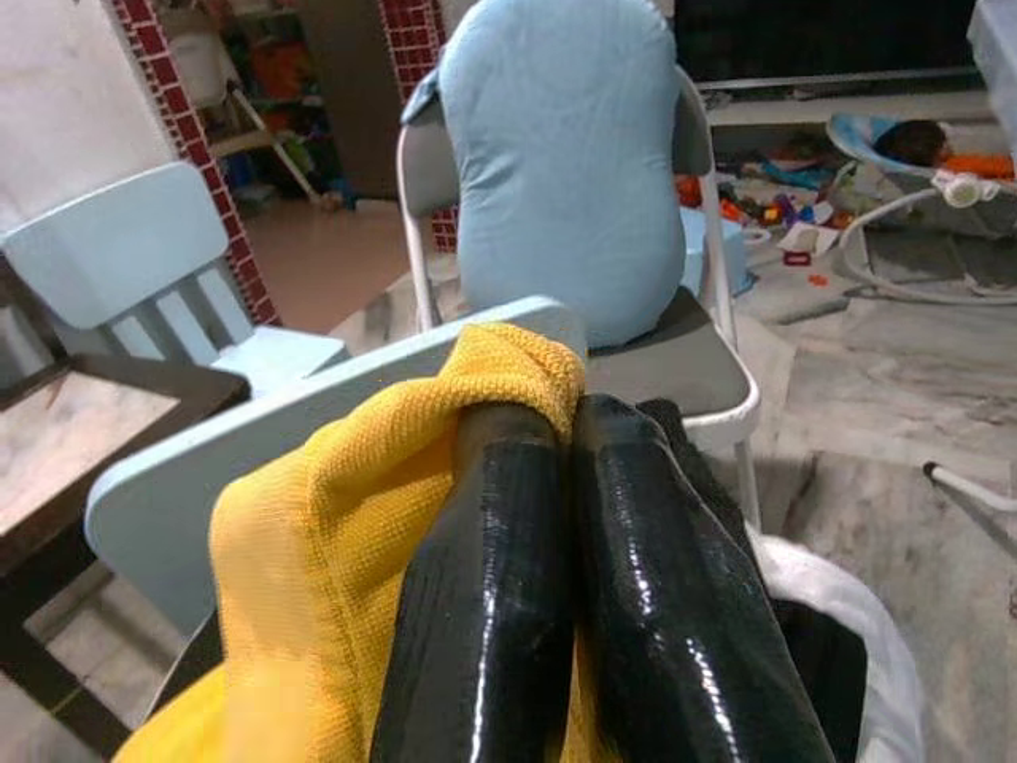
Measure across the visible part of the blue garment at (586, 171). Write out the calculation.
Actual size ≈ 26.8 cm
Edge pixels: (459, 176), (669, 168)
Apparent size = √((669 − 459)² + (176 − 168)²) = 210 px
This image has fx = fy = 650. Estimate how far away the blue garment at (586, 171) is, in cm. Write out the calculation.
Depth = focal length × actual size / apparent size = 650 × 26.8 / 210 = 83.0 cm
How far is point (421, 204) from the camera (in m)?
0.88
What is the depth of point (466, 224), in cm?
83.9
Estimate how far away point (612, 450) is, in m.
0.07
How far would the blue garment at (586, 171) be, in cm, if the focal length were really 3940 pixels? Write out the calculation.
Depth = focal length × actual size / apparent size = 3940 × 26.8 / 210 = 502.8 cm
